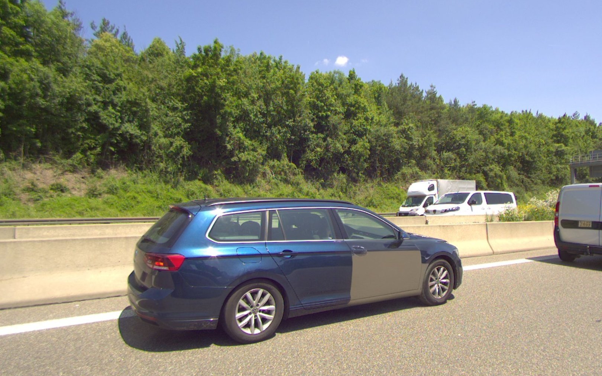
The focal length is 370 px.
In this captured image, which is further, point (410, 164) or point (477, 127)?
point (477, 127)

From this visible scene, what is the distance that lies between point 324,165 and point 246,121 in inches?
458

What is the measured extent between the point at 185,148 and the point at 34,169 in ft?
37.4

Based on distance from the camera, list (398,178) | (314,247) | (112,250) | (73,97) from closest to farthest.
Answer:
(314,247) → (112,250) → (73,97) → (398,178)

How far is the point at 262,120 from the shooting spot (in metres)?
41.3

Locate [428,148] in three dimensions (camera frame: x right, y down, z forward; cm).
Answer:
(1945, -585, 5545)

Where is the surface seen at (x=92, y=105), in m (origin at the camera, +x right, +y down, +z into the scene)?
(-17.08, -6.49, 30.67)

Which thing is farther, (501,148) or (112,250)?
(501,148)

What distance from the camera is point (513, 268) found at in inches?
298

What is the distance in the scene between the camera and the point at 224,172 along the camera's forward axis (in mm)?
37893

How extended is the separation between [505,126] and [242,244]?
6834cm

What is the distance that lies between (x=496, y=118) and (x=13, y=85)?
64543 mm

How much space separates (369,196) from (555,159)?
49.5 meters

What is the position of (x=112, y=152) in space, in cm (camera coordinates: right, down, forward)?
(-1750, -314, 3458)

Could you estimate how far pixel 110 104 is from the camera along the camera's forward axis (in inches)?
1244

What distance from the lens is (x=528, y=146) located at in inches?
2439

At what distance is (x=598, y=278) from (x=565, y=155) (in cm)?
7711

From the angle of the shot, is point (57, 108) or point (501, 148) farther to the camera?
point (501, 148)

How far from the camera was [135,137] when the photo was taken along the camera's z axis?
32302 mm

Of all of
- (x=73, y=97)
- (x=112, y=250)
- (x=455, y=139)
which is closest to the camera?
(x=112, y=250)

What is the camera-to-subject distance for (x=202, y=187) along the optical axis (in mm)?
33629

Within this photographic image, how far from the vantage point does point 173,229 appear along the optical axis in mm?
3573

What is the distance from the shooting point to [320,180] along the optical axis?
4301 centimetres
